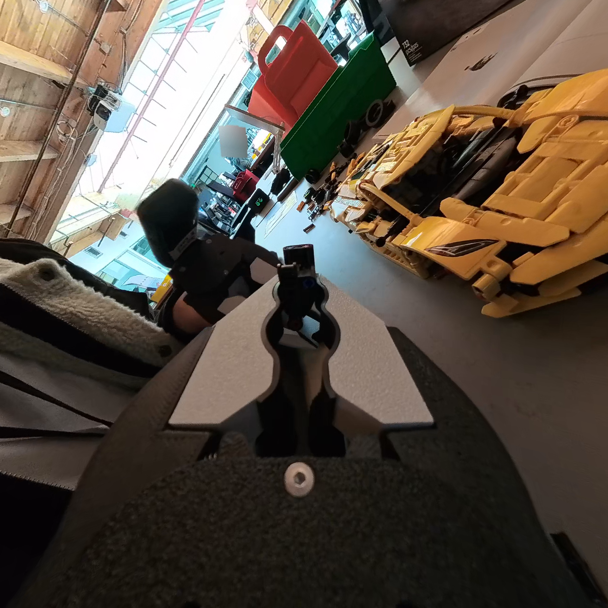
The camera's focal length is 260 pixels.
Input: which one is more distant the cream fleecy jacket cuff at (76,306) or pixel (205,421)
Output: The cream fleecy jacket cuff at (76,306).
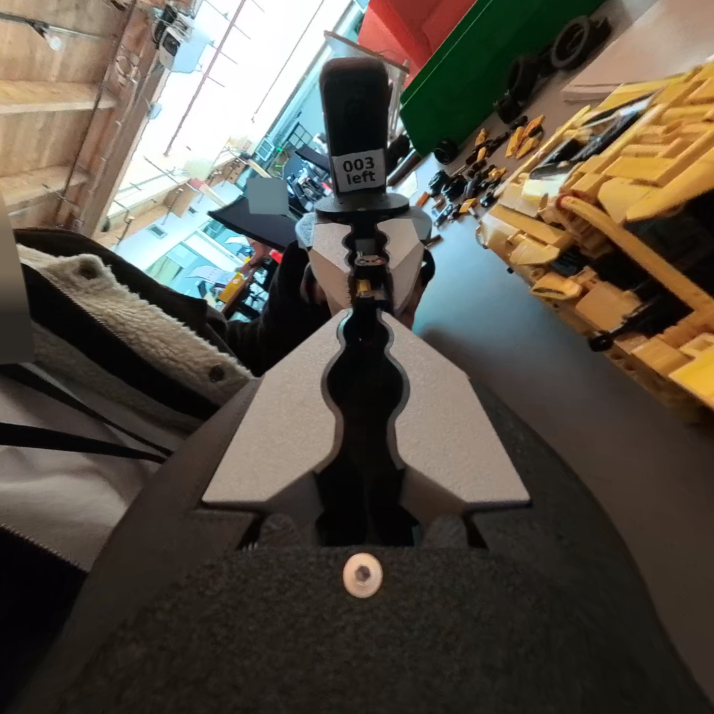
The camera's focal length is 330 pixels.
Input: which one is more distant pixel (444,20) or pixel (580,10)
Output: Pixel (444,20).
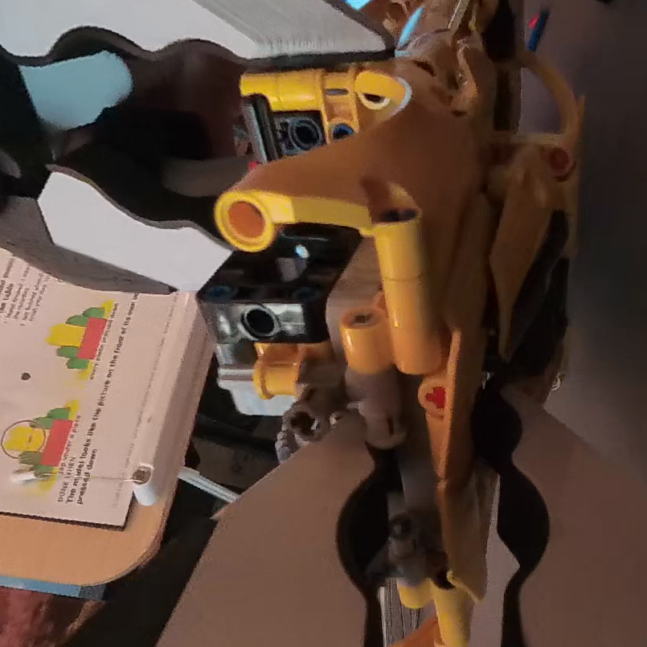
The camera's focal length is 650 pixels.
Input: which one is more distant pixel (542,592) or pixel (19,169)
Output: Pixel (19,169).
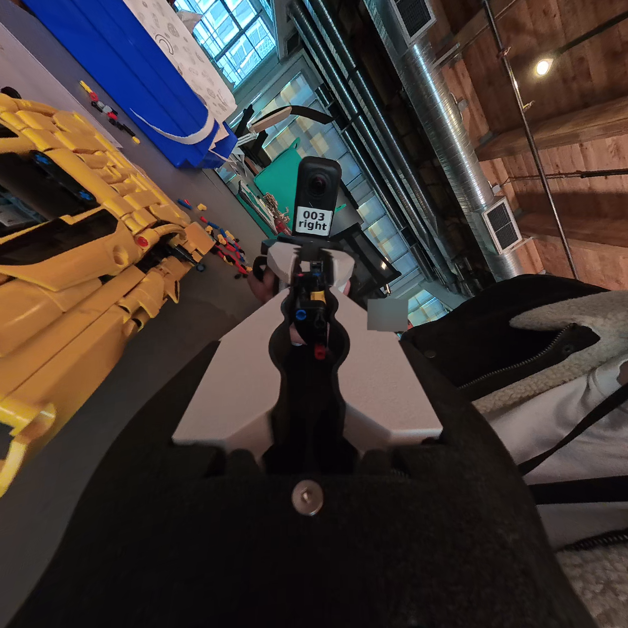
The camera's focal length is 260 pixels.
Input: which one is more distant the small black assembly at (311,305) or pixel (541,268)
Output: Pixel (541,268).
